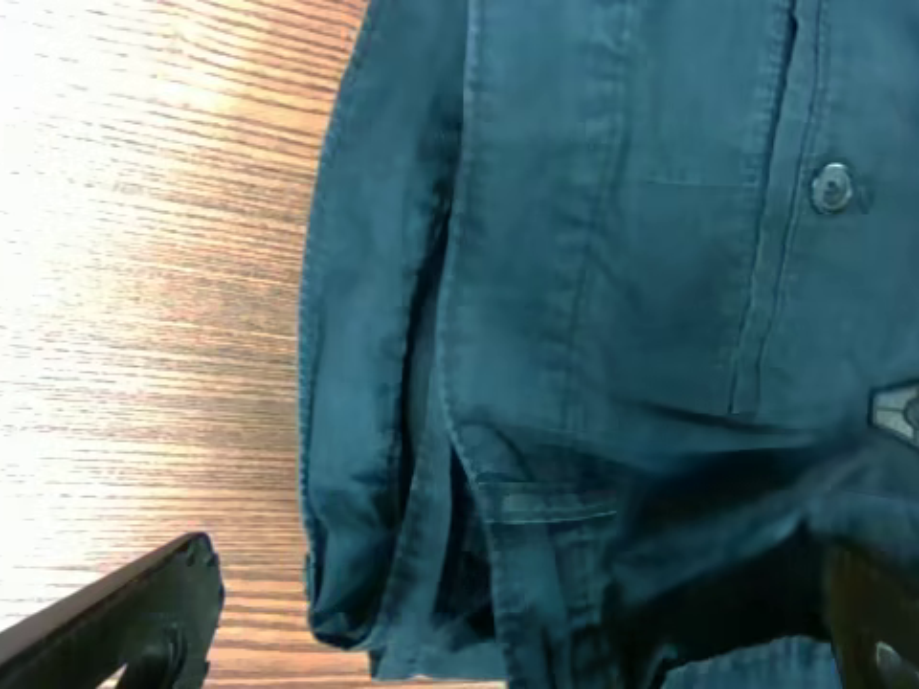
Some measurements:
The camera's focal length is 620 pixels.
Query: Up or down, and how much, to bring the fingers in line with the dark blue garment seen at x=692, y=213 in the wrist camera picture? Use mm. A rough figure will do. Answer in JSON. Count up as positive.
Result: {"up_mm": 22}
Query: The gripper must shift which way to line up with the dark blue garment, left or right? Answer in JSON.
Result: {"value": "right"}
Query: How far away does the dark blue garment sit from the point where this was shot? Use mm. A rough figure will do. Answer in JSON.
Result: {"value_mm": 204}
